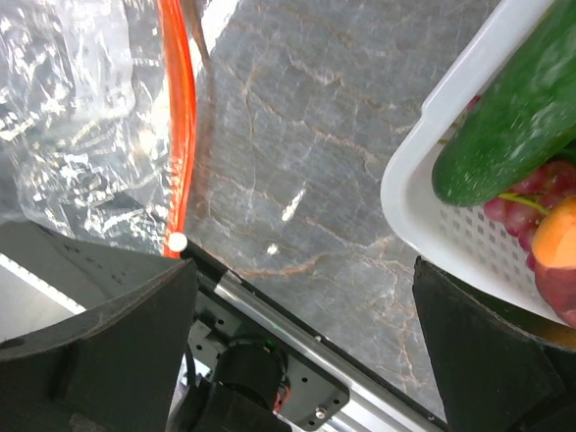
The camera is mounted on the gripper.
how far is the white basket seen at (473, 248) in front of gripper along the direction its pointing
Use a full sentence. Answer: The white basket seen at (473, 248) lies ahead of the gripper tips, along the gripper axis, by 5.6 centimetres.
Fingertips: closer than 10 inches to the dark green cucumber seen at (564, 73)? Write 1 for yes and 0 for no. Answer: 1
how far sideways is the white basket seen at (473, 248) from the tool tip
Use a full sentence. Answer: The left/right gap between the gripper fingers and the white basket seen at (473, 248) measures 10.2 centimetres right.
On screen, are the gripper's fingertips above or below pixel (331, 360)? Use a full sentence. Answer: The gripper's fingertips appear above pixel (331, 360) in the photo.
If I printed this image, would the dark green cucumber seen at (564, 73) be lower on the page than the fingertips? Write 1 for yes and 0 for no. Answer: 0.
